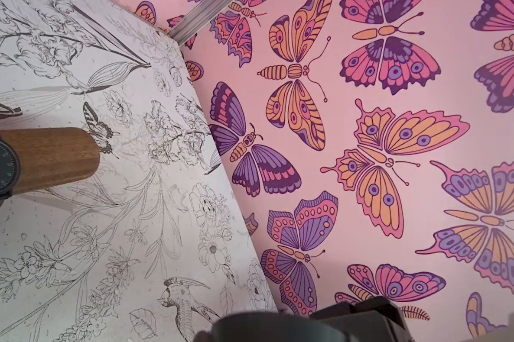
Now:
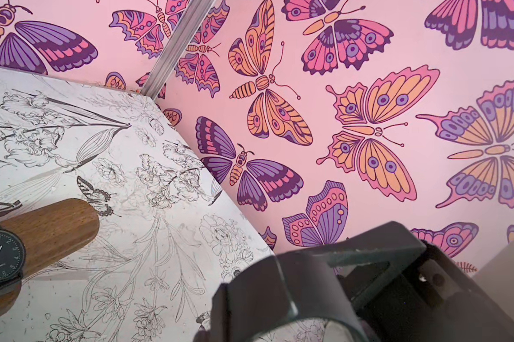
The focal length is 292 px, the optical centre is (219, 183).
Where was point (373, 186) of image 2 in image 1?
[365, 212]
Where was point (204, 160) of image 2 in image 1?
[212, 127]
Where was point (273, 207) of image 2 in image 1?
[264, 196]
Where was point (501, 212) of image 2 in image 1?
[471, 277]
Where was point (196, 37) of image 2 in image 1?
out of view
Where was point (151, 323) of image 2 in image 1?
[122, 272]
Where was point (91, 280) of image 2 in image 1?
[74, 214]
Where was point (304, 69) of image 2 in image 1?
[341, 74]
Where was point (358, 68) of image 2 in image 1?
[393, 93]
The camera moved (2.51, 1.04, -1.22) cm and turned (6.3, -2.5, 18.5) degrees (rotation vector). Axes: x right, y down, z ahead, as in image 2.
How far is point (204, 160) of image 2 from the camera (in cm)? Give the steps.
Match in image 1: (212, 127)
Lens distortion: small
Without the rotation = (212, 127) rotated by (-6.3, 2.5, -18.5) degrees = (212, 162)
Parallax in x = 212 - 204 = 8 px, too small to triangulate
Estimated depth ≈ 81.5 cm
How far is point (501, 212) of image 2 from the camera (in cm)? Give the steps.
Match in image 1: (471, 277)
Lens distortion: small, but non-square pixels can throw off triangulation
Estimated depth ≈ 50.6 cm
